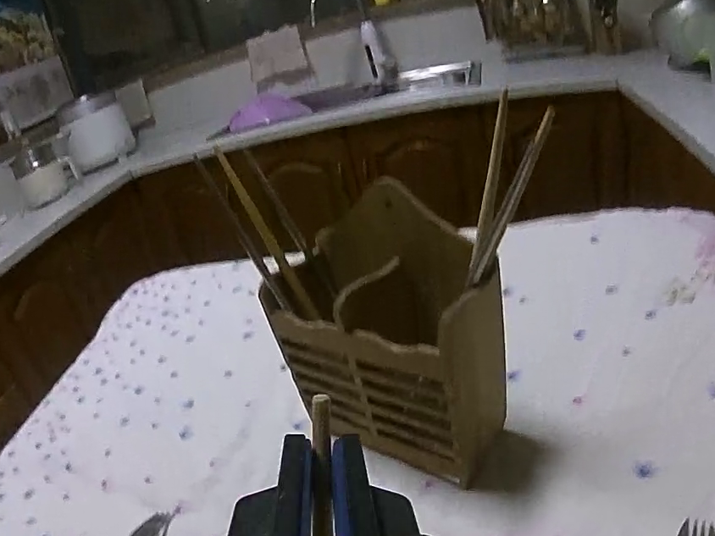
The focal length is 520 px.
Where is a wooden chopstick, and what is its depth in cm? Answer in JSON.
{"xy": [292, 278], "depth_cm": 35.9}
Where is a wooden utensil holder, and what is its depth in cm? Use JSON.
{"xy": [424, 396], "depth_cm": 29.8}
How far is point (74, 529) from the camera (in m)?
0.381
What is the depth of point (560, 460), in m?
0.316
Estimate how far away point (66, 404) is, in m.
0.550
